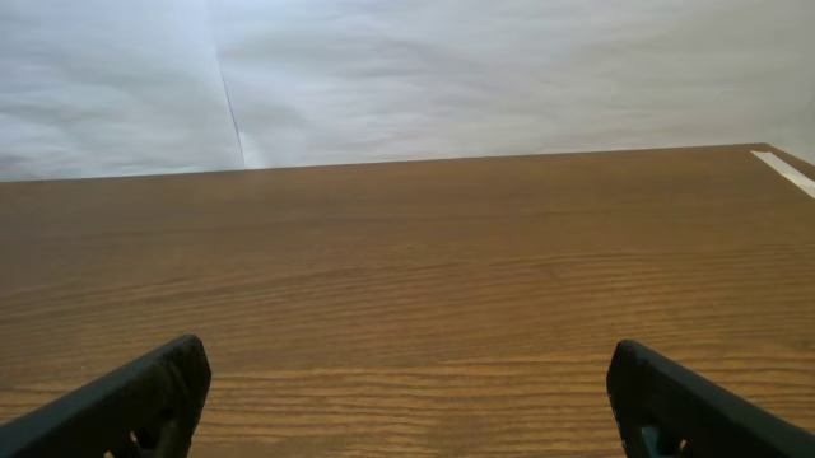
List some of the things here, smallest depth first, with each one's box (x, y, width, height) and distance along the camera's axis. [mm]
white paper sheet: [0, 0, 243, 181], 570 mm
white paper sheet: [213, 0, 602, 167], 574 mm
white tape strip: [751, 151, 64, 46], 575 mm

